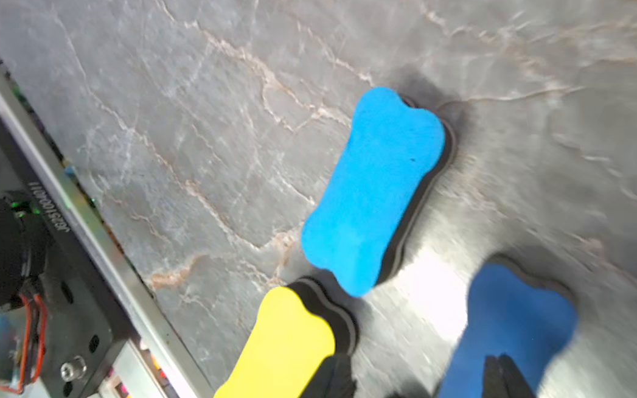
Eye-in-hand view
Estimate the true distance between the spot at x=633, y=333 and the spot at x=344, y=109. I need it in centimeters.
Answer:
13.6 cm
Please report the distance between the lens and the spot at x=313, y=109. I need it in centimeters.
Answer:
19.1 cm
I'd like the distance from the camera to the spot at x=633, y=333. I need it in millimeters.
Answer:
124 mm
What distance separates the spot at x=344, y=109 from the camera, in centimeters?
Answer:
18.2 cm
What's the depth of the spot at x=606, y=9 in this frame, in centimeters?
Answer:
11.9 cm
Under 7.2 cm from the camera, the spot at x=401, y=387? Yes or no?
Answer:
no
